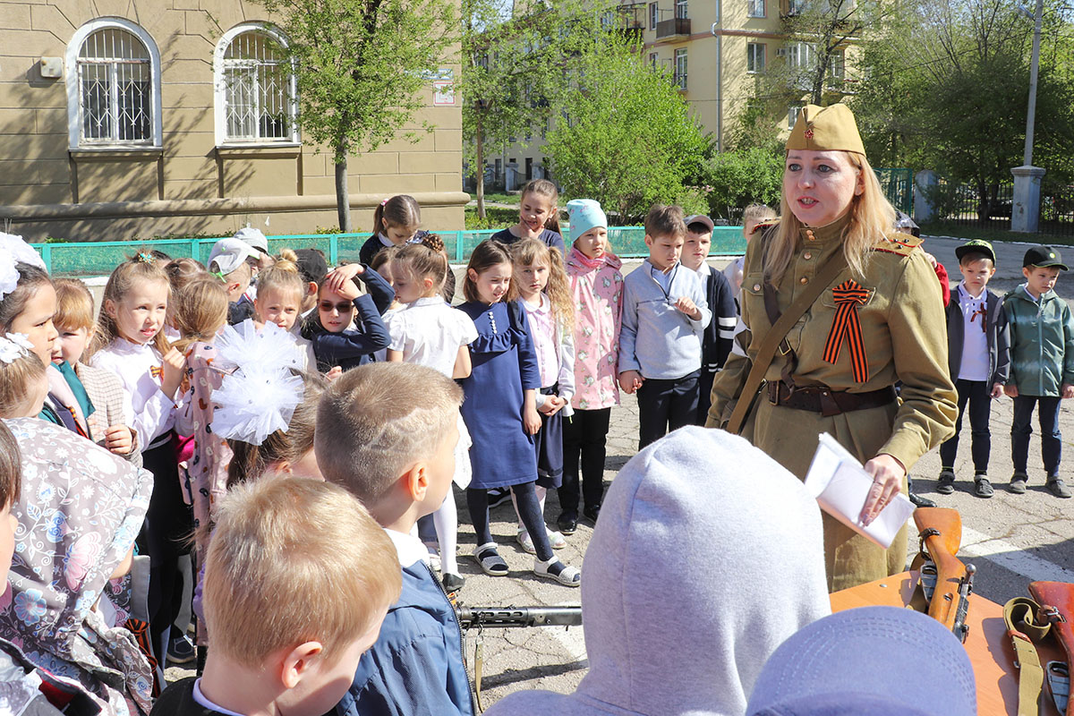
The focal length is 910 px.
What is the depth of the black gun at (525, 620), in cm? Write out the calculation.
Endpoints: (454, 610), (581, 610)
Real size ≈ 34.6 cm
Apparent size = 581 − 454 = 127 px
Depth = focal length × real size / apparent size = 910 × 34.6 / 127 = 247.9 cm
